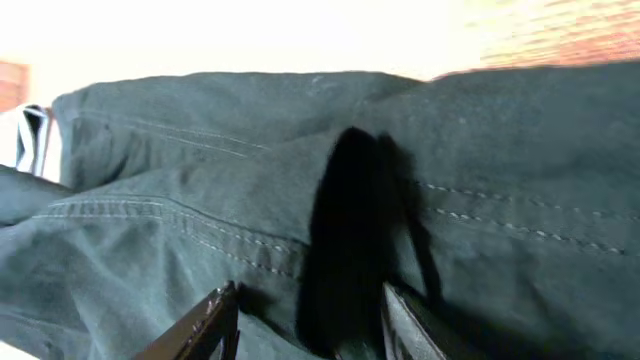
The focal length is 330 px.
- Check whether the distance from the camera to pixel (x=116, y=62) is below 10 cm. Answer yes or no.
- No.
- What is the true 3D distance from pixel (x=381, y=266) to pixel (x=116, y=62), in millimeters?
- ~322 mm.
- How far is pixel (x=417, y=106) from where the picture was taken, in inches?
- ~3.7 in.
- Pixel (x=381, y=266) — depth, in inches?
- ~3.9 in.
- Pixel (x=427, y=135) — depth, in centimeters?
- ~9.1 cm.
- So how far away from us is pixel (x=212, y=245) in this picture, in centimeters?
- ~10.3 cm.
